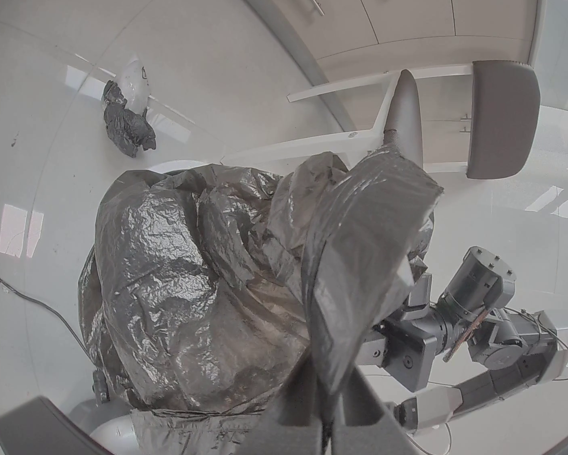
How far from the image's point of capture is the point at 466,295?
146mm

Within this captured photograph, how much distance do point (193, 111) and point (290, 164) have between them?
402 millimetres

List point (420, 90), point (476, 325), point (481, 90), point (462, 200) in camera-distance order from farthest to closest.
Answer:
point (462, 200) → point (420, 90) → point (481, 90) → point (476, 325)

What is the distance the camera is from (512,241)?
0.63 meters

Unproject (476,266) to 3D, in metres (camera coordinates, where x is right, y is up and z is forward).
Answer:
(0.177, -0.035, 0.140)

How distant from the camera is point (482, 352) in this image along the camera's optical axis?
0.14 meters

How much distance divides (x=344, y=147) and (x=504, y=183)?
3.634 ft

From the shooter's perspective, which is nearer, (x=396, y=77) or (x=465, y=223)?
(x=396, y=77)

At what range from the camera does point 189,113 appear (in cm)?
45.8

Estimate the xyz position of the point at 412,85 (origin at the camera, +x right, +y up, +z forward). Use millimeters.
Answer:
(281, 337, 370)

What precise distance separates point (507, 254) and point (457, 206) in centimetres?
36.4

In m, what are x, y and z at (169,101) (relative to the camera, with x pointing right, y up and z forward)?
(-0.267, 0.281, 0.414)

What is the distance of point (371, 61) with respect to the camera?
1.731 ft

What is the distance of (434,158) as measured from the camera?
0.88 metres

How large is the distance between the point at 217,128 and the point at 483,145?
765 mm

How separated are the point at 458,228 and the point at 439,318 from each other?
100.0 cm

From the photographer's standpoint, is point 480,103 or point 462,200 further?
point 462,200

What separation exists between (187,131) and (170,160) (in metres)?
0.08

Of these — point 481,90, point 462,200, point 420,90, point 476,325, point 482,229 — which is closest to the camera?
point 476,325

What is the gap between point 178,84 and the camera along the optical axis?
41.7 cm

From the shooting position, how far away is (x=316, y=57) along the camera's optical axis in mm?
593

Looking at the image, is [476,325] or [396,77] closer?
[476,325]

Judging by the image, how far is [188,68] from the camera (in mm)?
423
